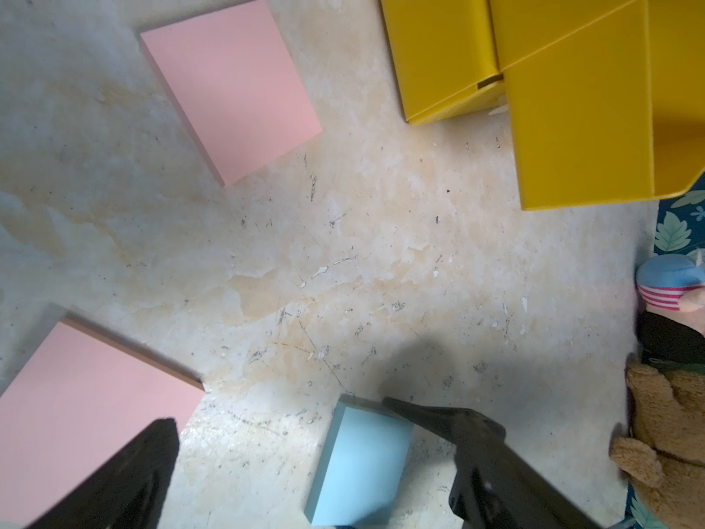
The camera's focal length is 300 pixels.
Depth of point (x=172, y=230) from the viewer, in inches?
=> 6.1 in from the camera.
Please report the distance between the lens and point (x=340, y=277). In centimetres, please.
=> About 22.0 cm.
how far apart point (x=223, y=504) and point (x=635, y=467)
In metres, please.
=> They're about 0.693 m apart.
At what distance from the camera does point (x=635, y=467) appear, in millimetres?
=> Maybe 552 mm.
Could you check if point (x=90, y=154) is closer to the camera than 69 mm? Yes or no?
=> no
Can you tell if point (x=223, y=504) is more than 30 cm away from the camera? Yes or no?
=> no
